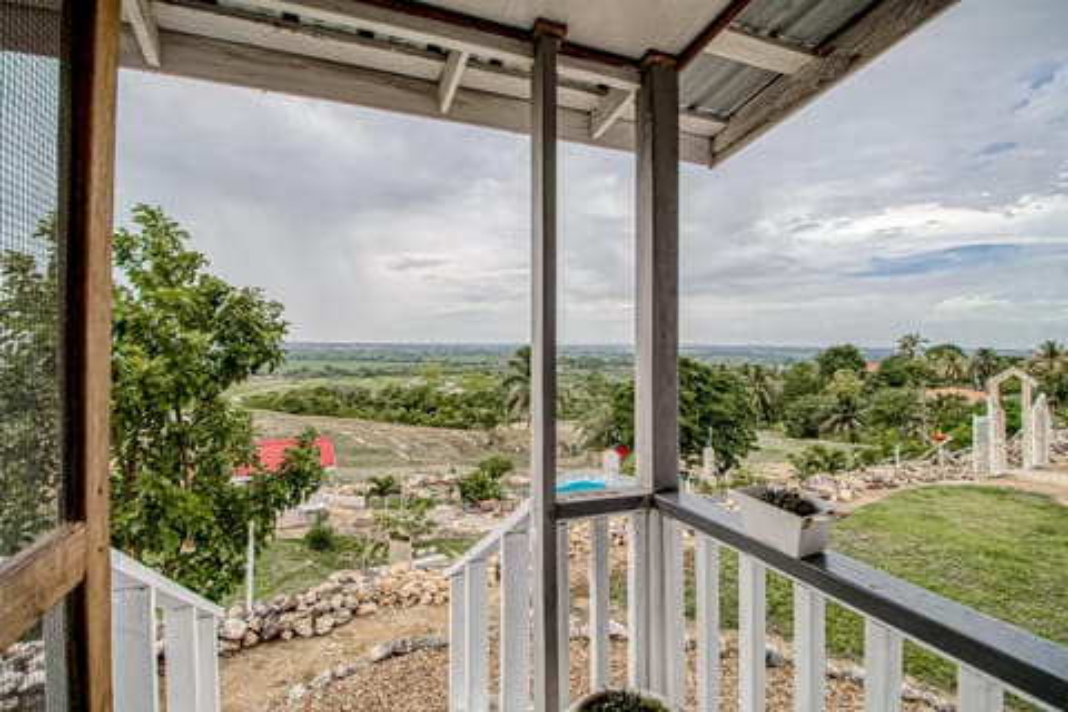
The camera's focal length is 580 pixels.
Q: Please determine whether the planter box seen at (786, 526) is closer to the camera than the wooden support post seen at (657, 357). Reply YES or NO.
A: YES
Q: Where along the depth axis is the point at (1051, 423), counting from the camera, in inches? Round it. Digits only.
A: 51
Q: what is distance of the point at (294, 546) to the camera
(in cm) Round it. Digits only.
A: 231
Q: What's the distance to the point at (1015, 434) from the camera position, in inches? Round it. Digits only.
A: 54
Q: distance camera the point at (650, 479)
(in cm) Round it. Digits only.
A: 214
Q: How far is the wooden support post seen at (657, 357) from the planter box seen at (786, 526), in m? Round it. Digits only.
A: 0.73
